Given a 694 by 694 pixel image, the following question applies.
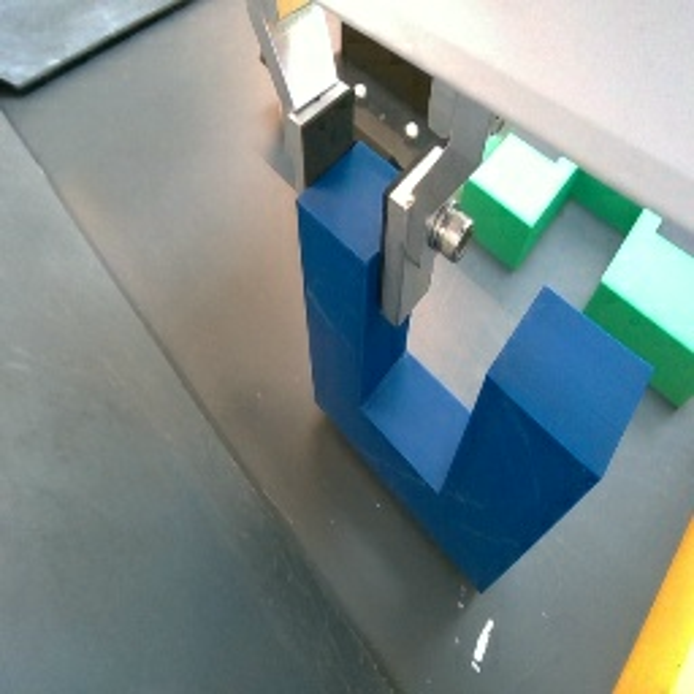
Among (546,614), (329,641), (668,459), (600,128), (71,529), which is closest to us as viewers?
(600,128)

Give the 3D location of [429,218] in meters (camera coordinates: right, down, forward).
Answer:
(0.024, -0.025, 0.111)

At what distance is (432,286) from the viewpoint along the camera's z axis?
0.256 meters

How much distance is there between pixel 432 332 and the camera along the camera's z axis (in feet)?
0.795

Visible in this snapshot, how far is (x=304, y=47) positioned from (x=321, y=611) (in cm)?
15.2

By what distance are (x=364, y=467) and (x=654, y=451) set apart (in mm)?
147

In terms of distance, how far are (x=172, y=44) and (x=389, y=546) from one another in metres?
0.358

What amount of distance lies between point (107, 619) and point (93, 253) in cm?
18.5

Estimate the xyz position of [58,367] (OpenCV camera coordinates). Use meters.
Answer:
(-0.119, 0.007, 0.177)

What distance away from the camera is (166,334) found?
242 millimetres

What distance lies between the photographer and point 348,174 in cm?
13.8

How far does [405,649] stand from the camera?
17.7cm

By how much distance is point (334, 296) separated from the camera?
0.474 feet

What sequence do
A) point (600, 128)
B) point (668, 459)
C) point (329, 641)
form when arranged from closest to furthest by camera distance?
point (600, 128)
point (329, 641)
point (668, 459)

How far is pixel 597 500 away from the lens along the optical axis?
0.202 metres

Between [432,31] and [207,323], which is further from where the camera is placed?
[207,323]

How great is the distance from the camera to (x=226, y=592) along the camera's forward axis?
0.151m

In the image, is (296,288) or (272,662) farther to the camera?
(296,288)

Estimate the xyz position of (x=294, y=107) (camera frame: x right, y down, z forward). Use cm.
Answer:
(-1.3, -5.3, 12.4)

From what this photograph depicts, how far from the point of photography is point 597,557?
0.628 ft

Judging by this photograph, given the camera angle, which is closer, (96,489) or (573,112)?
(573,112)

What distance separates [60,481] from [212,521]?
0.054 meters

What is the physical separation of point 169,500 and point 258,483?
5.0 cm
